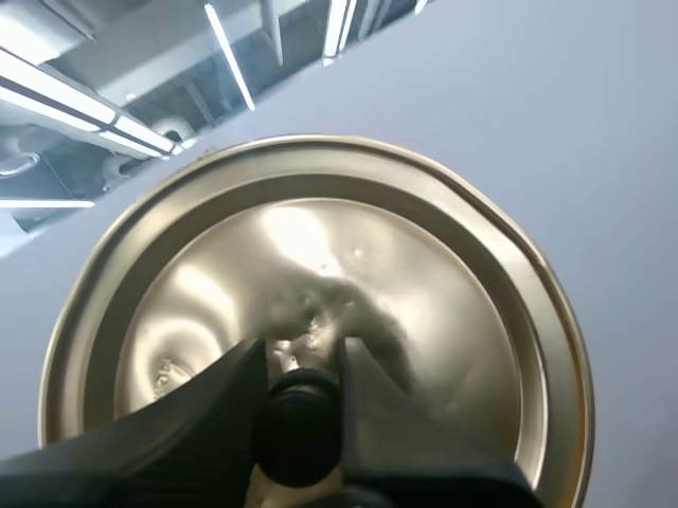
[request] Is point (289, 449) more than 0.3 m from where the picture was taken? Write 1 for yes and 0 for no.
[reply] 0
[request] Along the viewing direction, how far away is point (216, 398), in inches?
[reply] 3.3 in.
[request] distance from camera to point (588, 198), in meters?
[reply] 0.302 m.
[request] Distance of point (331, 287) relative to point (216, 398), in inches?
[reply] 2.5 in.
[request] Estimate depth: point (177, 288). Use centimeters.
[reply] 14.2 cm.
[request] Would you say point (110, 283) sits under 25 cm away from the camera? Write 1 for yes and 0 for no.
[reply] 1
